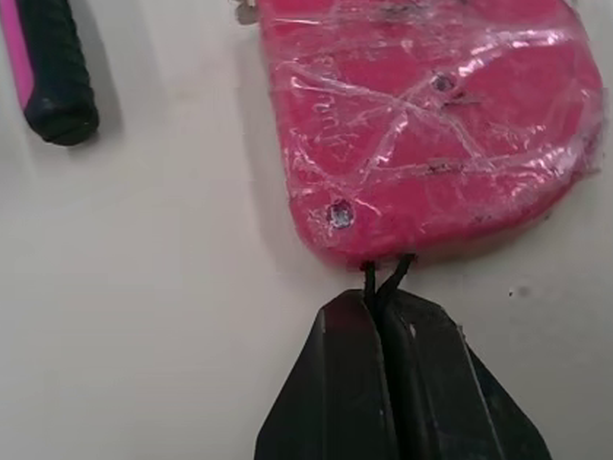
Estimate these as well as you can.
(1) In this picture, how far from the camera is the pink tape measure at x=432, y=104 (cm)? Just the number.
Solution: 9.8
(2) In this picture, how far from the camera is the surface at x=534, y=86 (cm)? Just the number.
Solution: 10.0
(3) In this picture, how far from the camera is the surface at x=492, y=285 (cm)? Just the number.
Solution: 10.3
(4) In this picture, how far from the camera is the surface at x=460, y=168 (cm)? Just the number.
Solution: 9.5
